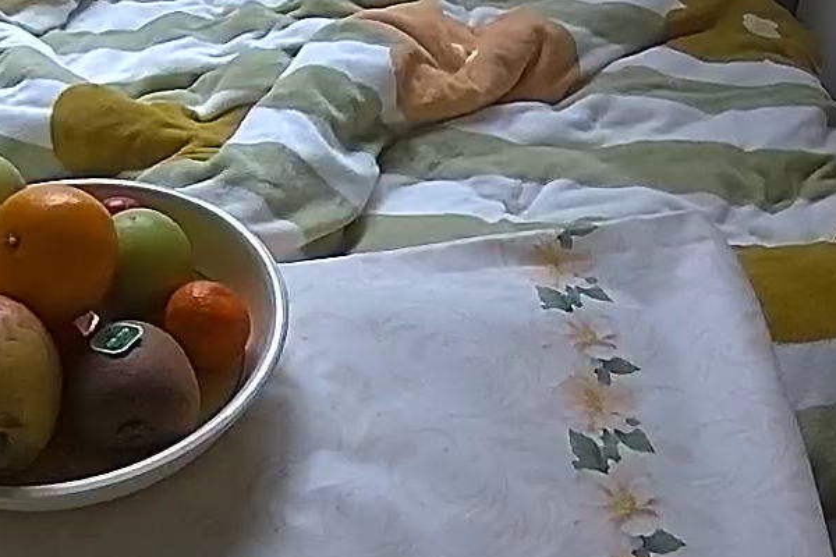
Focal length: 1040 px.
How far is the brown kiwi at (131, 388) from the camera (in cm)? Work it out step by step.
True size ≈ 4.9 cm
Opposite edges: (68, 379), (198, 398)
Size in pixels = √((198 − 68)² + (398 − 379)²) = 131 px
Depth = focal length × true size ÷ size in pixels = 1040 × 4.9 ÷ 131 = 38.9 cm
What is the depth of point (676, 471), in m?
0.402
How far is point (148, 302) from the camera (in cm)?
42.7
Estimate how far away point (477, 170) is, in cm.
88.8
